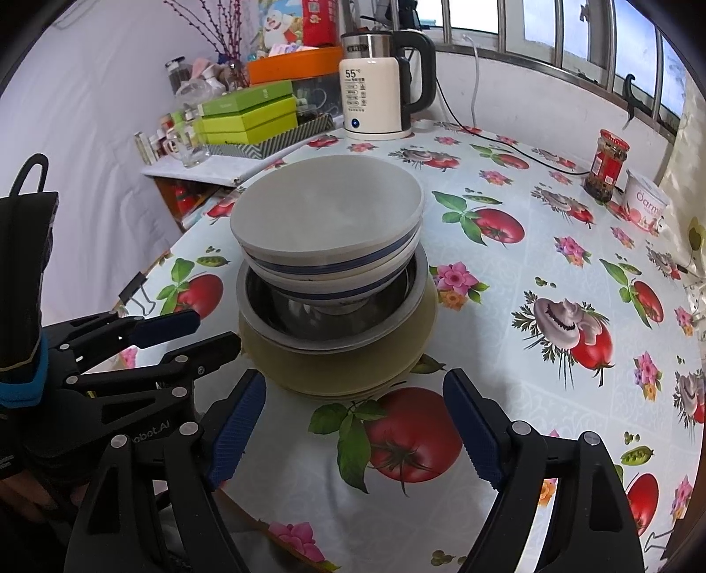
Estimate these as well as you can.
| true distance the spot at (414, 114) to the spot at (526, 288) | 615 mm |
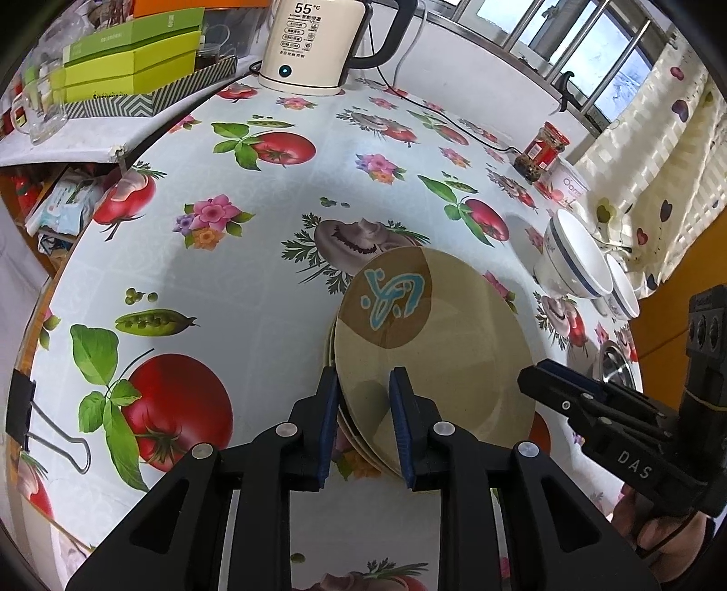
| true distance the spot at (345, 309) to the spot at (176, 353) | 99 mm |
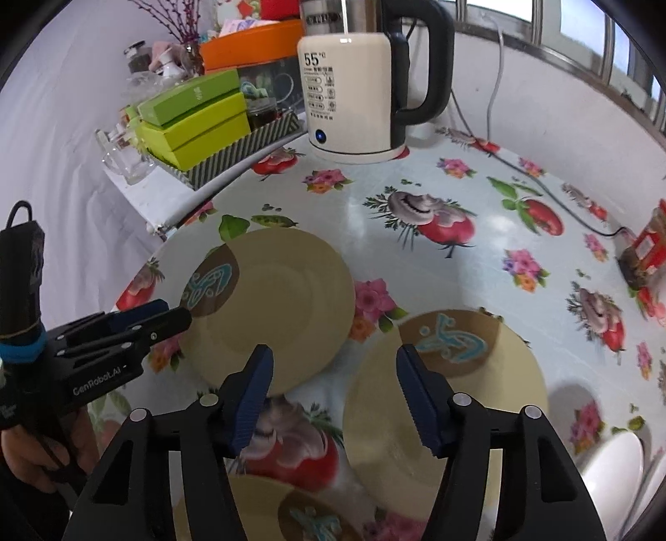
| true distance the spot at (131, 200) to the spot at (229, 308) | 387 mm |
